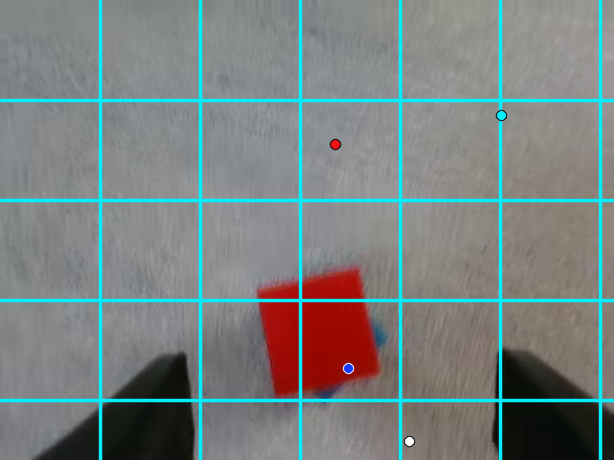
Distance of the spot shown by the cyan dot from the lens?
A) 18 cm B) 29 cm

B

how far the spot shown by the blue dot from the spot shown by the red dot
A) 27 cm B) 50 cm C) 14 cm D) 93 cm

C

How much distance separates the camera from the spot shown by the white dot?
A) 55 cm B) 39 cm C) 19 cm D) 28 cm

D

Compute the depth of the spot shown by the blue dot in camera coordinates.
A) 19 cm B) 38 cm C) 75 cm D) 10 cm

A

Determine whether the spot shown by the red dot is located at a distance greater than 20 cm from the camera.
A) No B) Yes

B

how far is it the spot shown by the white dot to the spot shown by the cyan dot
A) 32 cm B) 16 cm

B

